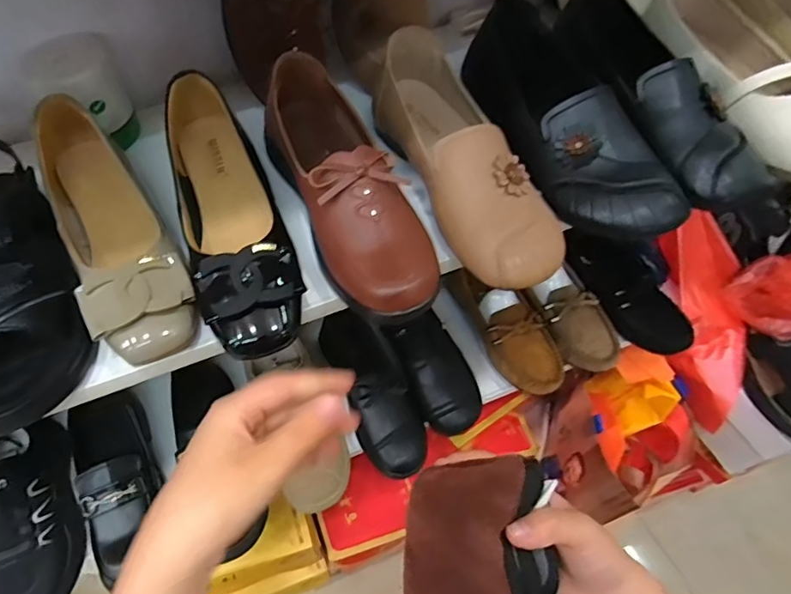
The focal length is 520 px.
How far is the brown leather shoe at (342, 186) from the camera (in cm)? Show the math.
Edges: (281, 56), (413, 318)
True size parallel to the image plane ≈ 21.8 cm
Apparent size = √((413 − 281)² + (318 − 56)²) = 293 px
Depth = focal length × true size ÷ apparent size = 520 × 21.8 ÷ 293 = 38.7 cm
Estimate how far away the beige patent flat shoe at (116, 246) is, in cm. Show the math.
Edges: (56, 94), (157, 361)
True size parallel to the image plane ≈ 21.1 cm
Apparent size = √((157 − 56)² + (361 − 94)²) = 285 px
Depth = focal length × true size ÷ apparent size = 520 × 21.1 ÷ 285 = 38.5 cm
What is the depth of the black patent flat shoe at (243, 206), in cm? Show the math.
Edges: (201, 72), (262, 373)
True size parallel to the image plane ≈ 23.1 cm
Apparent size = √((262 − 201)² + (373 − 72)²) = 307 px
Depth = focal length × true size ÷ apparent size = 520 × 23.1 ÷ 307 = 39.1 cm
